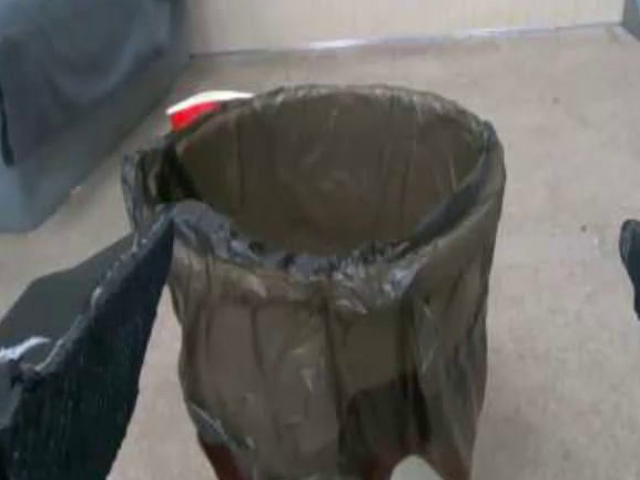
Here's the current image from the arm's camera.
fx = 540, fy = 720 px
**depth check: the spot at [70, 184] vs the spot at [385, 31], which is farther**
the spot at [385, 31]

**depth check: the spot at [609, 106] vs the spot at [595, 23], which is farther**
the spot at [595, 23]

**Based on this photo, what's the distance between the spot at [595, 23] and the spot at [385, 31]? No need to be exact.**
2 ft

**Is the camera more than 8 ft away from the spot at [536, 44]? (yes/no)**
no

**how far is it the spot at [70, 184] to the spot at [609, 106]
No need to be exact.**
3 ft

